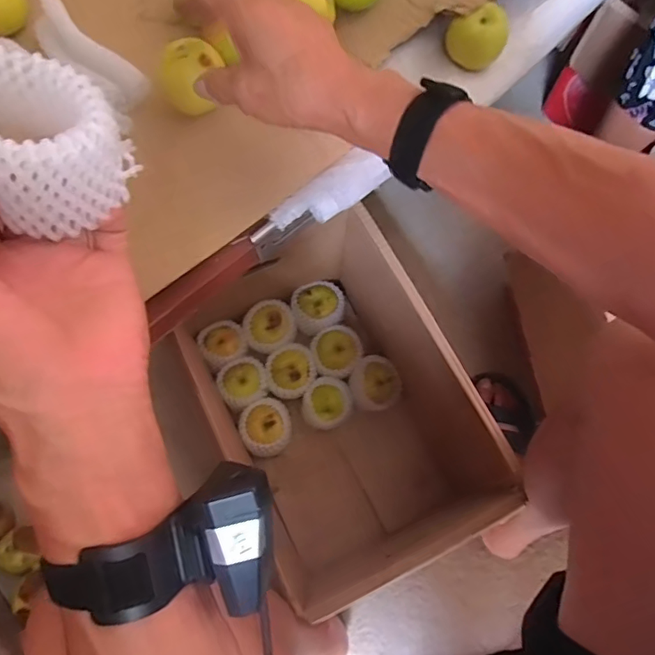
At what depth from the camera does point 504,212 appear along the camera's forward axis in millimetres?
306

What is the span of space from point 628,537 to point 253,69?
0.41m

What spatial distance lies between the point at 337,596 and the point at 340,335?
37.3 centimetres

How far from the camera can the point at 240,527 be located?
9.63 inches

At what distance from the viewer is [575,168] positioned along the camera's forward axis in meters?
0.27

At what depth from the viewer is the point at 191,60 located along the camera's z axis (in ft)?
1.40

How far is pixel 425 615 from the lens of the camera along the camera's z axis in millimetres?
725

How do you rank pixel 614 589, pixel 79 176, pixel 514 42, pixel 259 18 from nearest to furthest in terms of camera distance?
1. pixel 79 176
2. pixel 259 18
3. pixel 614 589
4. pixel 514 42

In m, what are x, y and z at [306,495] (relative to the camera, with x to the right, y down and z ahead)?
(-0.030, 0.239, 0.746)

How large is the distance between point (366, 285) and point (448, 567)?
0.42 metres

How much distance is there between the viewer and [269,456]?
0.75 metres

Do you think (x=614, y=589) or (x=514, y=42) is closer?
(x=614, y=589)

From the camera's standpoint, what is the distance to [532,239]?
0.996 feet

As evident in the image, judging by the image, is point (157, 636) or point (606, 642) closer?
point (157, 636)

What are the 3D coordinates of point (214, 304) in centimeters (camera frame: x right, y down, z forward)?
(-16.6, -3.4, 77.1)

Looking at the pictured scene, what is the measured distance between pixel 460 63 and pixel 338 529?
59.3 centimetres

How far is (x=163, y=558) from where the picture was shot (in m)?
0.24

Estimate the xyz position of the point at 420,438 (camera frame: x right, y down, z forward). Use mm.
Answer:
(137, 164, 774)

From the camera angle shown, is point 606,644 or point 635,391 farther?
point 606,644

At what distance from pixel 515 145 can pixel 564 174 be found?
0.03 m

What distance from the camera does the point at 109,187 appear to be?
25.0 cm

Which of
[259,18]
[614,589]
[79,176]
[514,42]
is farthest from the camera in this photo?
[514,42]

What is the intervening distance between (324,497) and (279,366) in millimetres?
198
